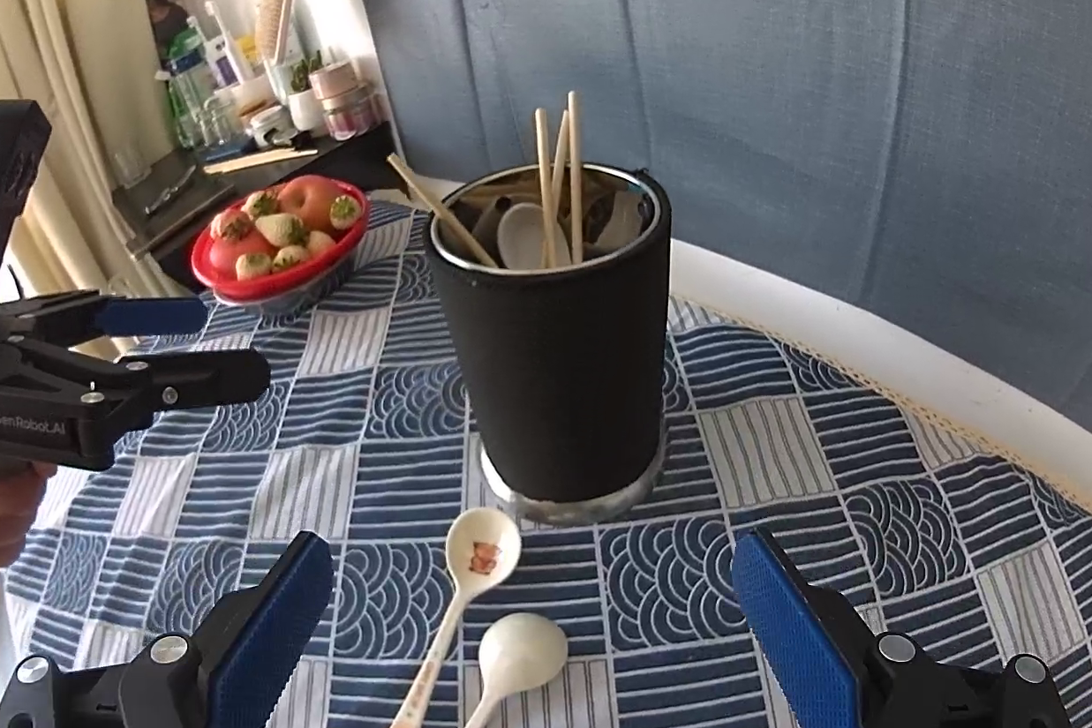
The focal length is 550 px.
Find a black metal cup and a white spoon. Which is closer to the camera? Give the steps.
Black metal cup: pixel (559, 349), depth ≈ 21.4 cm
White spoon: pixel (485, 541), depth ≈ 29.1 cm
Compare the depths: 21.4 < 29.1
Closer: black metal cup
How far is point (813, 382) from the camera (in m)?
0.34
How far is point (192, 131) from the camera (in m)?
0.83
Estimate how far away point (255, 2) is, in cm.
63.5
